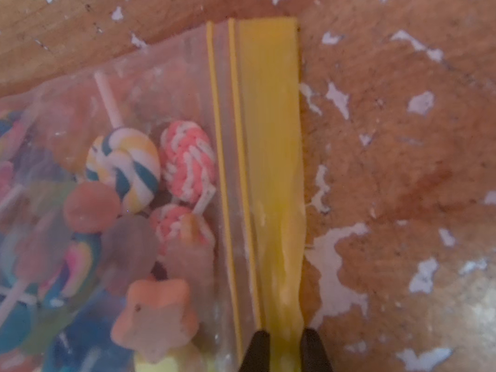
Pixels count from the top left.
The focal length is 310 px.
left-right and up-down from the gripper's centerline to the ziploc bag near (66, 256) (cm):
left: 7, then up: 2
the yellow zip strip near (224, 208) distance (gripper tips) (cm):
4
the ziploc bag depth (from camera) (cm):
10
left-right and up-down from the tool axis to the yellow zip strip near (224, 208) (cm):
left: 2, then up: 3
